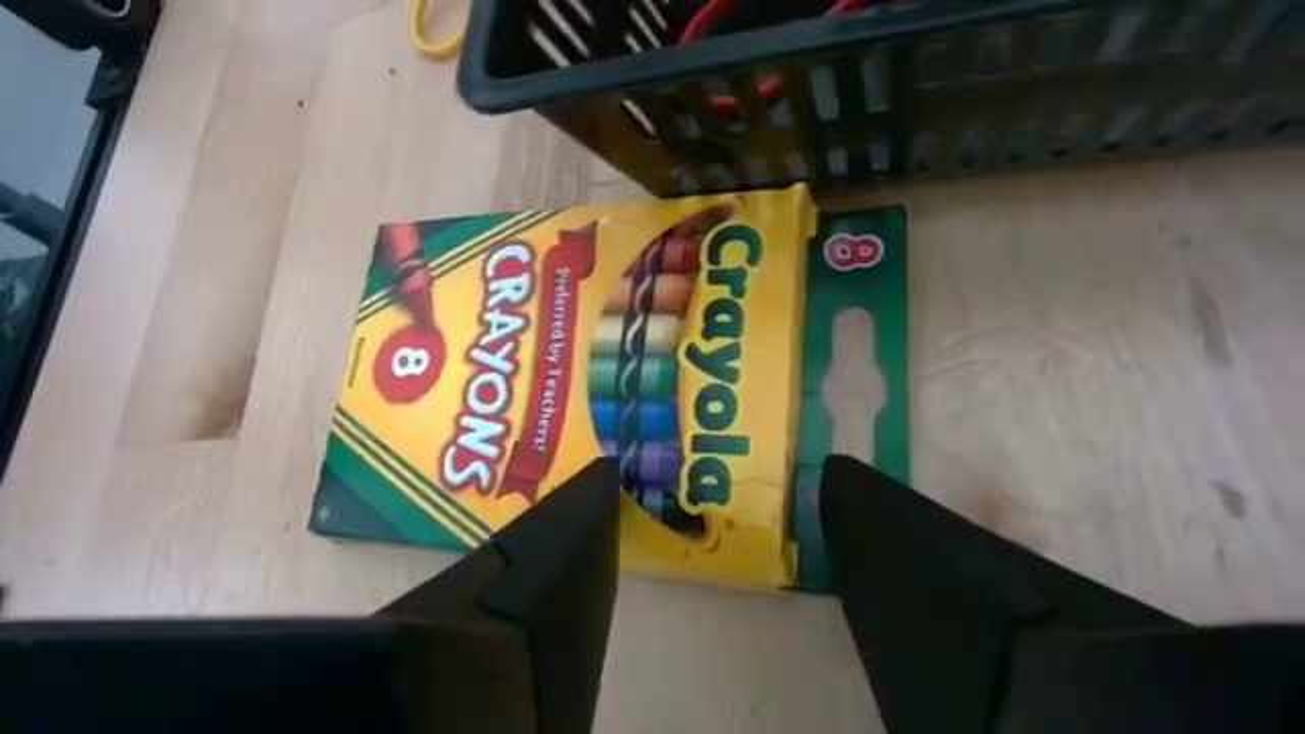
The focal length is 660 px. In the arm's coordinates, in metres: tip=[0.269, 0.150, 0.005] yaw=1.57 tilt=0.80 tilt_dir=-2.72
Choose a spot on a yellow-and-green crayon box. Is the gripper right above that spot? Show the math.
Yellow-and-green crayon box: at (610, 388)
Going straight down, the gripper lands at: (719, 480)
Gap right in the picture ≈ -0.017 m
Gap up in the picture ≈ 0.016 m
Picture right, in the arm's axes = (cos(yaw), sin(yaw)) = (cos(1.57), sin(1.57)) = (0.001, 1.000)
Picture up, in the arm's axes = (-sin(yaw), cos(yaw)) = (-1.000, 0.001)
Move = gap right · picture right + gap up · picture up = -0.017 · (0.001, 1.000) + 0.016 · (-1.000, 0.001) = (-0.016, -0.017) m
Target = tip + move = (0.269, 0.150) + (-0.016, -0.017) = (0.253, 0.133) m
Distance to move = √((-0.016)² + (-0.017)²) = 0.023 m
Lined up (within 0.02 m)? 0.023 ≥ 0.02, so no
